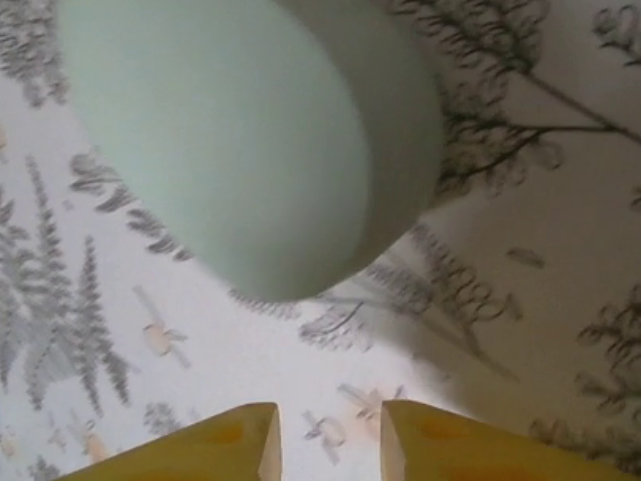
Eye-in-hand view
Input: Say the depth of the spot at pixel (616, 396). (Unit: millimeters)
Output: Looks like 83 mm.
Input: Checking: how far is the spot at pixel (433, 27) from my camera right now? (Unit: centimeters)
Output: Close to 7.9 cm.
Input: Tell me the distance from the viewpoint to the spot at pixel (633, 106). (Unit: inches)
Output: Somewhere near 2.7 in.
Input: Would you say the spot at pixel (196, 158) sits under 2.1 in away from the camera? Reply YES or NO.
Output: NO.
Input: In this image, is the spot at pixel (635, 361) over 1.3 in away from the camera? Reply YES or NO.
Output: YES.
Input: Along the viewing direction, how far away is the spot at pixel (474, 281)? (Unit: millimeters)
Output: Depth: 90 mm.
